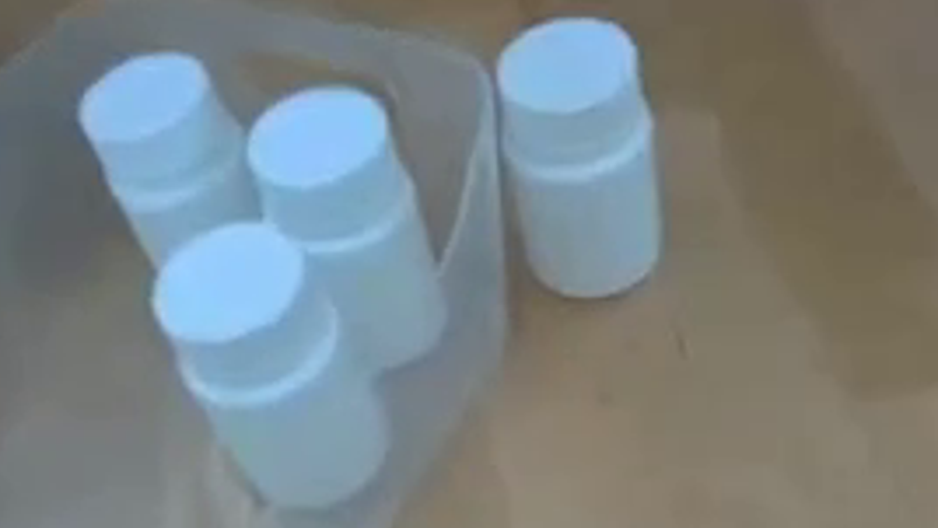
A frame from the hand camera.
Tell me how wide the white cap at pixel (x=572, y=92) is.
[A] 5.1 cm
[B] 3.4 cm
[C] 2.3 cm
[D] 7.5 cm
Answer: B
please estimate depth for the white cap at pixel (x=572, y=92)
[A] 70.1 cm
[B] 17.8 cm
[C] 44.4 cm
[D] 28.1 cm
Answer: D
